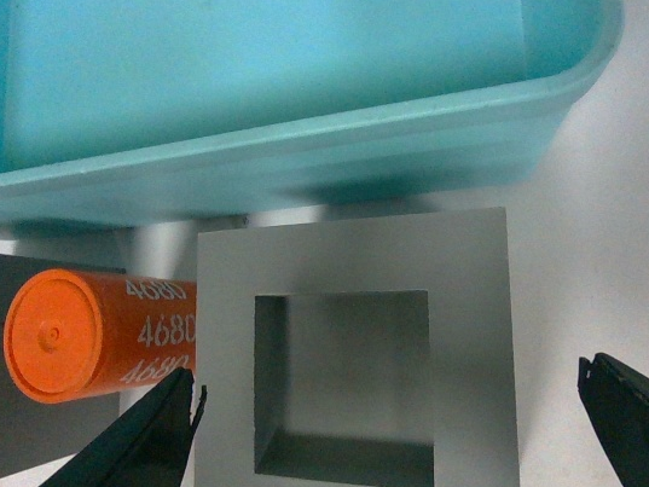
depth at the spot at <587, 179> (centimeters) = 19.0
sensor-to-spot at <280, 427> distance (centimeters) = 14.9
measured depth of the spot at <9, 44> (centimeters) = 30.5
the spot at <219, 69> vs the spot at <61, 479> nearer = spot at <61, 479>
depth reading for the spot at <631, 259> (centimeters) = 18.1
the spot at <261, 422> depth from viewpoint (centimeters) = 14.2
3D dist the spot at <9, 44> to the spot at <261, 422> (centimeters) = 30.0
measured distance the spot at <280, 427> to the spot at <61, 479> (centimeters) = 8.8
